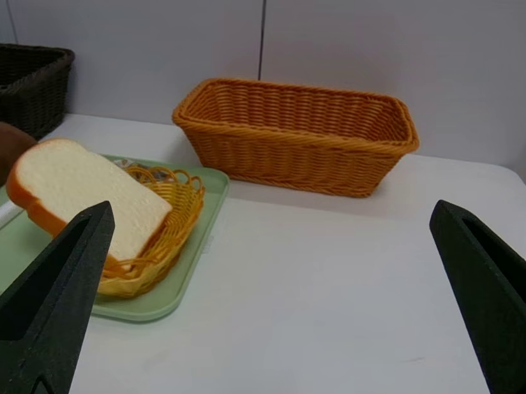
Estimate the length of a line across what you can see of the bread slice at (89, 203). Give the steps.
Actual size: about 13.0 cm
Edge pixels: (21, 156), (147, 244)
Apparent size = sqrt((147 - 21)^2 + (244 - 156)^2) = 154 px
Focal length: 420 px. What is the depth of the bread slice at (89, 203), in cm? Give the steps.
Distance from the camera = focal length * actual size / apparent size = 420 * 13.0 / 154 = 35.5 cm
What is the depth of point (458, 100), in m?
0.593
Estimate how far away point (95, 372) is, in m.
0.305
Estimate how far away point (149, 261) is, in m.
0.350
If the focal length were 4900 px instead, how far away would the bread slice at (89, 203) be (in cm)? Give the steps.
Distance from the camera = focal length * actual size / apparent size = 4900 * 13.0 / 154 = 413.6 cm
